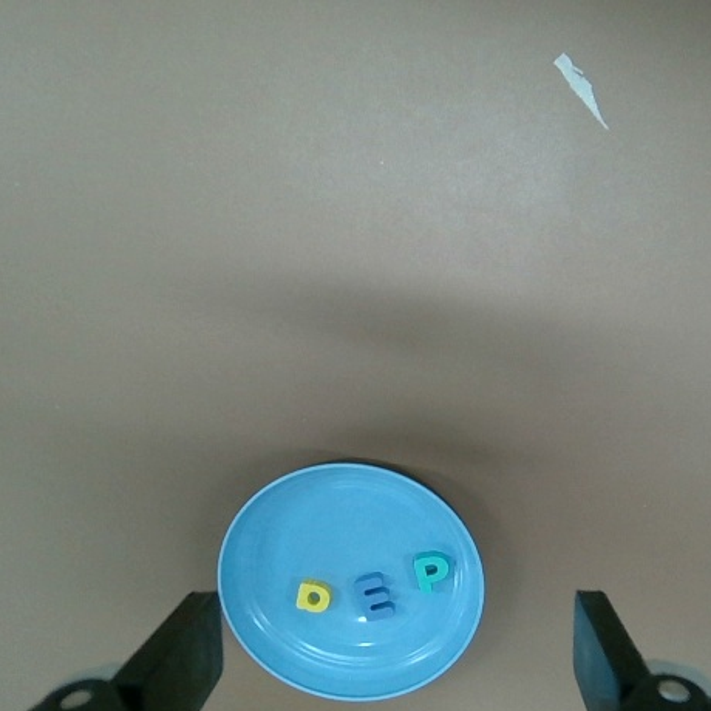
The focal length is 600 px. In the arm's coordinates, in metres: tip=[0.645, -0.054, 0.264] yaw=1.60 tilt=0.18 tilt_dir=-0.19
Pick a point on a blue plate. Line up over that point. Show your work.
Blue plate: at (351, 575)
Spot straight below the gripper: (437, 365)
Error right in the picture ~ -0.069 m
Error up in the picture ~ -0.165 m
Picture right, in the arm's axes = (cos(yaw), sin(yaw)) = (cos(1.60), sin(1.60)) = (-0.029, 1.000)
Picture up, in the arm's axes = (-sin(yaw), cos(yaw)) = (-1.000, -0.029)
Move = error right * picture right + error up * picture up = -0.069 * (-0.029, 1.000) + (-0.165) * (-1.000, -0.029) = (0.167, -0.064) m
Target = tip + move = (0.645, -0.054) + (0.167, -0.064) = (0.812, -0.118) m
Distance to move = sqrt(0.167**2 + (-0.064)**2) = 0.179 m
Already lined up (within 0.02 m)? 0.179 >= 0.02, so no
